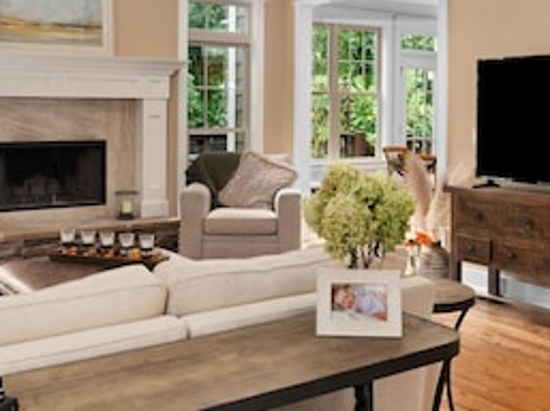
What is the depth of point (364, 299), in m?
2.05
